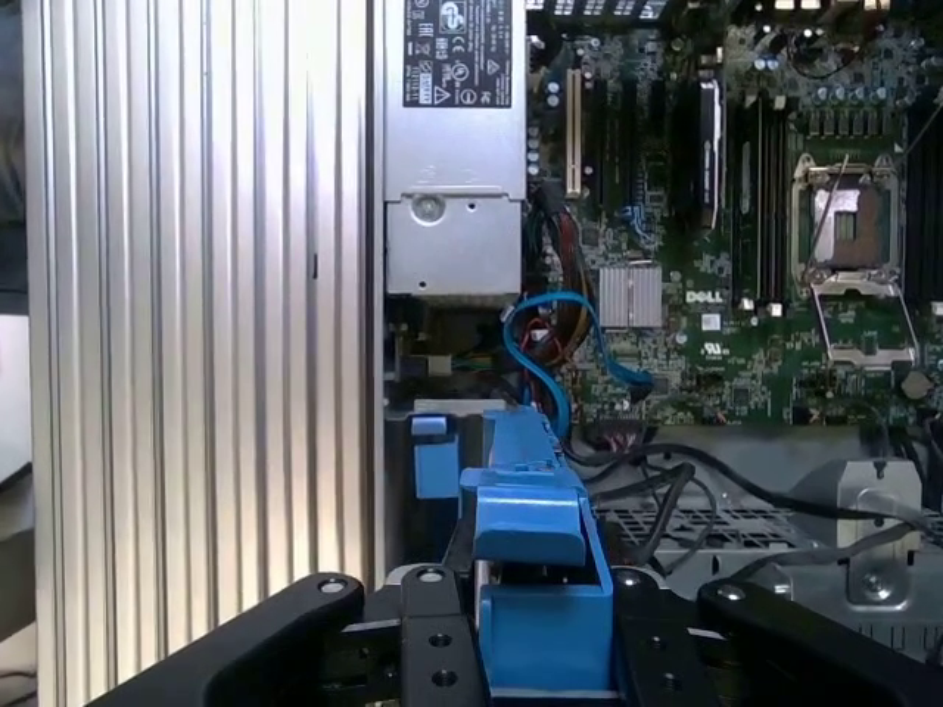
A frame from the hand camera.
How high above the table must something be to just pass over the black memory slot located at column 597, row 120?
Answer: about 25 mm
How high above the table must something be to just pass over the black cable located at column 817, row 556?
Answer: about 134 mm
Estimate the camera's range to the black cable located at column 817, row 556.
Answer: about 301 mm
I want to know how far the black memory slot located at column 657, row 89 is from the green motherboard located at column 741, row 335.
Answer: about 184 mm
